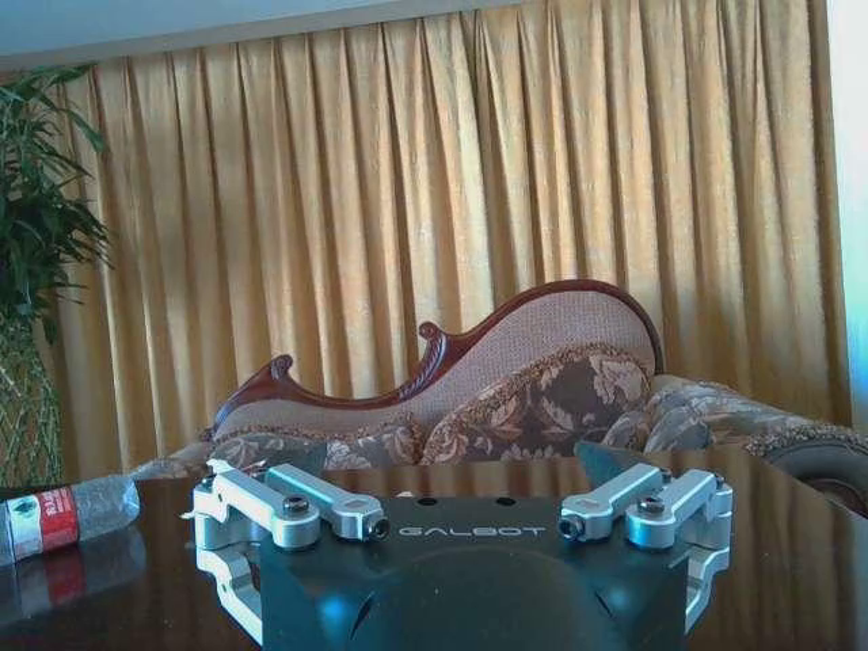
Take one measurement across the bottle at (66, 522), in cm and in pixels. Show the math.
Physical size ≈ 5.9 cm
Edges: (57, 489), (72, 542)
Size in pixels = sqrt((72 - 57)^2 + (542 - 489)^2) = 55 px
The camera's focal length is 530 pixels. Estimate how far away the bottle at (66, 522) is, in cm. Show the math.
Depth = focal length * physical size / size in pixels = 530 * 5.9 / 55 = 56.9 cm
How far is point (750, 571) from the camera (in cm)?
41.4
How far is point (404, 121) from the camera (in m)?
2.431
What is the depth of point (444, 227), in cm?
243.1
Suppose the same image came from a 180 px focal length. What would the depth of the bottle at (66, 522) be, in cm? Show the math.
Depth = focal length * physical size / size in pixels = 180 * 5.9 / 55 = 19.3 cm
